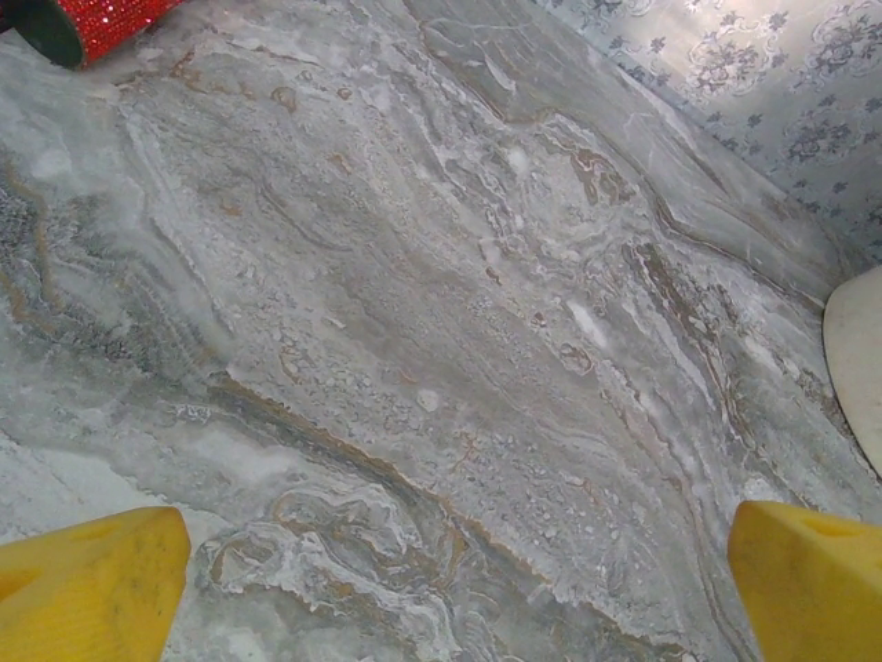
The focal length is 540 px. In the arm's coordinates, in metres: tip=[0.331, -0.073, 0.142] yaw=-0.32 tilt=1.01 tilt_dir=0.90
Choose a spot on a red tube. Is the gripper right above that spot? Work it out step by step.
Red tube: at (97, 21)
Spot straight below the gripper: (289, 570)
Error right in the image ≈ -0.108 m
Error up in the image ≈ 0.194 m
Image right, in the arm's axes = (cos(yaw), sin(yaw)) = (cos(-0.32), sin(-0.32)) = (0.949, -0.315)
Image up, in the arm's axes = (-sin(yaw), cos(yaw)) = (0.315, 0.949)
Move = error right × image right + error up × image up = -0.108 × (0.949, -0.315) + 0.194 × (0.315, 0.949) = (-0.041, 0.218) m
Goal = tip + move = (0.331, -0.073) + (-0.041, 0.218) = (0.290, 0.145) m
Length of the move = √((-0.041)² + 0.218²) = 0.222 m
Lined up (within 0.02 m)? 0.222 ≥ 0.02, so no
